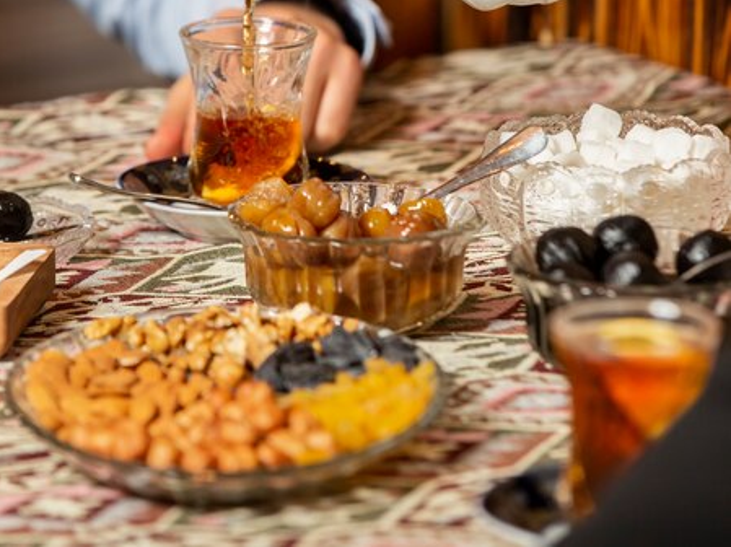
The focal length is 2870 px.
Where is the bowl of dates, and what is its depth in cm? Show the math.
Location: (357, 248)
Edges: (233, 222), (461, 264)
Size in the image = √((461 − 233)² + (264 − 222)²) = 232 px
Actual size ≈ 11.0 cm
Depth = focal length × actual size ÷ size in the image = 2870 × 11.0 ÷ 232 = 136.1 cm
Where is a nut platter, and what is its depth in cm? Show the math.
Location: (225, 401)
Edges: (7, 401), (443, 398)
Size in the image = √((443 − 7)² + (401 − 398)²) = 436 px
Actual size ≈ 18.5 cm
Depth = focal length × actual size ÷ size in the image = 2870 × 18.5 ÷ 436 = 121.8 cm
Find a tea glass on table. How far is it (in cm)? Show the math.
Location: (627, 378)
Edges: (573, 510), (665, 298)
Size in the image = √((665 − 573)² + (510 − 298)²) = 231 px
Actual size ≈ 9.2 cm
Depth = focal length × actual size ÷ size in the image = 2870 × 9.2 ÷ 231 = 114.3 cm
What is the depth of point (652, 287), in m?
1.26
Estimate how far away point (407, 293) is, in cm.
134.5
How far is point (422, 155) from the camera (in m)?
1.72
